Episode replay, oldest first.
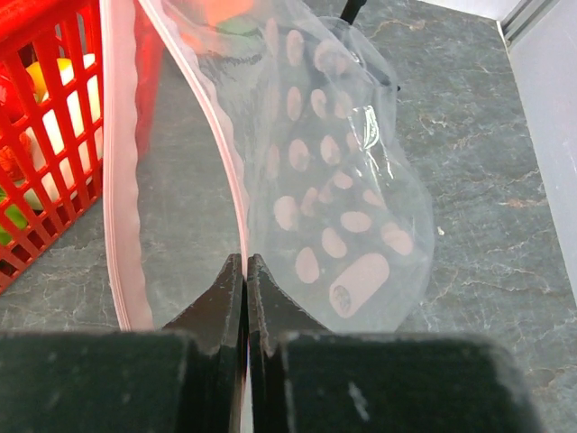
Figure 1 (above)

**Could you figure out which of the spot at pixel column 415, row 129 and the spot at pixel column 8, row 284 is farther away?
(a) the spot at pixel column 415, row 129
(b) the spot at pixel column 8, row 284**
(a)

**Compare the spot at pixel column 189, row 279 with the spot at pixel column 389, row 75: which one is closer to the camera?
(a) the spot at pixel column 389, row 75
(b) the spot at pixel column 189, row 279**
(b)

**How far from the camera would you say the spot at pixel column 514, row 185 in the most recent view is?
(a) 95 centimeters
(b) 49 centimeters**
(b)

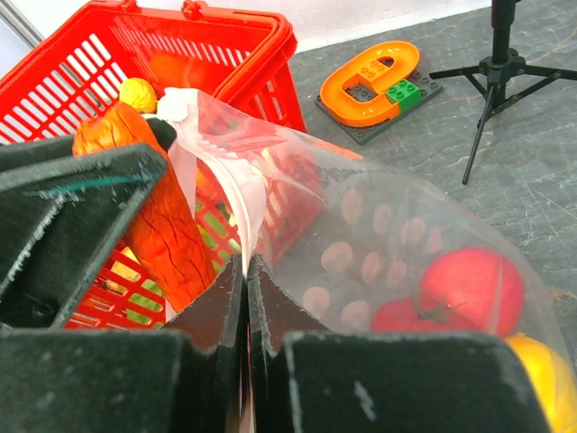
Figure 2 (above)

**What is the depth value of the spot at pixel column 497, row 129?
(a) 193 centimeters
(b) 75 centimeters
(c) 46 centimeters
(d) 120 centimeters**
(c)

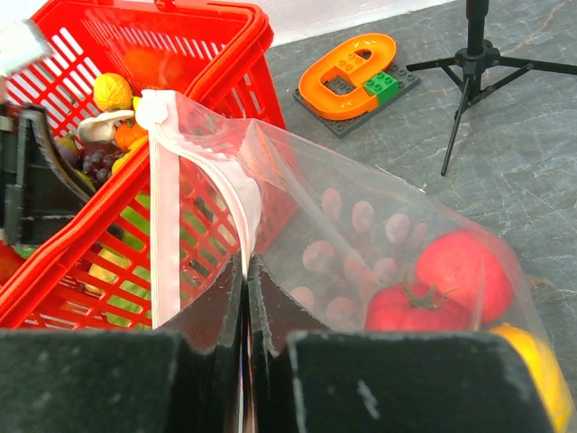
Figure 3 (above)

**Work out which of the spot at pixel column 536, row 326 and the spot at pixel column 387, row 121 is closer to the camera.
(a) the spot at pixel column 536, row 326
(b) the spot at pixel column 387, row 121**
(a)

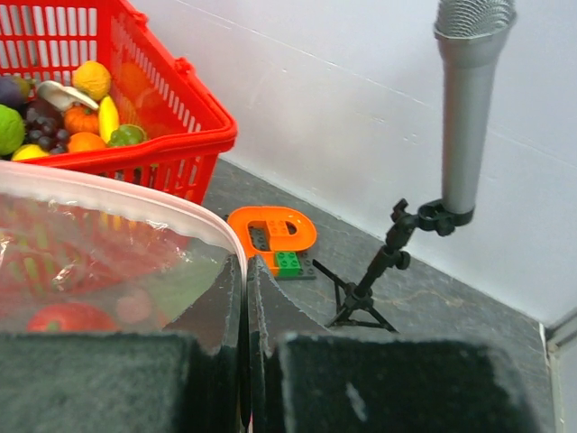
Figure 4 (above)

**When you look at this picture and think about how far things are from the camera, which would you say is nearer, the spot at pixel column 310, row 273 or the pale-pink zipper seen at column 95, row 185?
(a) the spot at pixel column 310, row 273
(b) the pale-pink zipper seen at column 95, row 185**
(b)

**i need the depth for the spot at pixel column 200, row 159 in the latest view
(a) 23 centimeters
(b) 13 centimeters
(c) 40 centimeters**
(c)

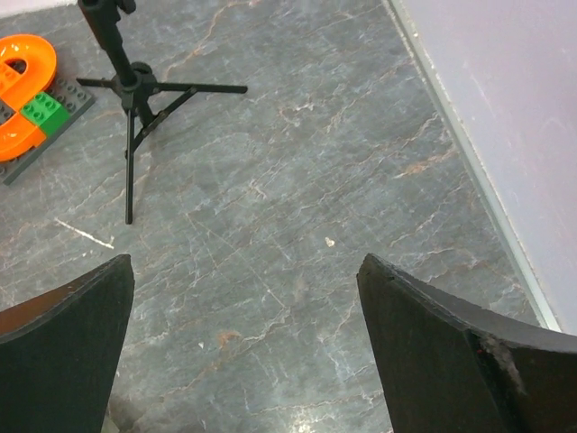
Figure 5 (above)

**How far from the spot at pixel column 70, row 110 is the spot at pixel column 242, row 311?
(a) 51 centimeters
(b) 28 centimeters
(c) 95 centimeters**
(b)

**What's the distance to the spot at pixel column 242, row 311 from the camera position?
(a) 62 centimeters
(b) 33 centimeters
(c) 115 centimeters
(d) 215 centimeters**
(b)

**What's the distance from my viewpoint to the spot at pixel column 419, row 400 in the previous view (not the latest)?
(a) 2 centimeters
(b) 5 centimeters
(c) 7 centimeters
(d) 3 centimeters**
(d)

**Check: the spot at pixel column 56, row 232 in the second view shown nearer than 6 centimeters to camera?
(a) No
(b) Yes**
(a)

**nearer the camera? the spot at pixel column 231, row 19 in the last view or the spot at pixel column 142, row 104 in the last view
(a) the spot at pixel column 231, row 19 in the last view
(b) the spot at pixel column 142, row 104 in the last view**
(b)

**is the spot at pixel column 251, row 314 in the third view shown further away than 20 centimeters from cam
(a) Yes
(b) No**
(b)

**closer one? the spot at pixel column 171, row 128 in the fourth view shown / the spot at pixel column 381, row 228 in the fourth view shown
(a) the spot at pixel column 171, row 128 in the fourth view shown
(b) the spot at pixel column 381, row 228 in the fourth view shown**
(a)

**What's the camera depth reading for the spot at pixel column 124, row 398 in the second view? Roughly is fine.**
3 centimeters

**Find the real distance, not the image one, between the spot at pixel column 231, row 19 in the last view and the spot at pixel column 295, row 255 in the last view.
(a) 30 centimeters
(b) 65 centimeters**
(a)

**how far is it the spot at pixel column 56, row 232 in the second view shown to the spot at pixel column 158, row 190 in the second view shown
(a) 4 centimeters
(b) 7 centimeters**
(a)

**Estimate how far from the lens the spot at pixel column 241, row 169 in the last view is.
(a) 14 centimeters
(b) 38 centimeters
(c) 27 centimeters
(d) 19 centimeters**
(b)

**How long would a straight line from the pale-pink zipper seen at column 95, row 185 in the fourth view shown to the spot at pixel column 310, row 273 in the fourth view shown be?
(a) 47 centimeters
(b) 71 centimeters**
(a)

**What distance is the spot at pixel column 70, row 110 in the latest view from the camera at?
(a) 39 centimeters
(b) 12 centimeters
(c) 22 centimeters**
(a)

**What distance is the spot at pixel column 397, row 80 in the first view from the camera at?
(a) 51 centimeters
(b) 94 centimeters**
(a)

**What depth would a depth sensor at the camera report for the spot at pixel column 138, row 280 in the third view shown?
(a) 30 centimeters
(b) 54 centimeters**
(a)

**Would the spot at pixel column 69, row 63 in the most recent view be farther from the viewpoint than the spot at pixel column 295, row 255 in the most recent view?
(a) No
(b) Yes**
(b)

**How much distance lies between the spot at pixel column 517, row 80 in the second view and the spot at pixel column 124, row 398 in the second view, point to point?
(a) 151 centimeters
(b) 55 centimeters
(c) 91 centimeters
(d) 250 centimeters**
(b)

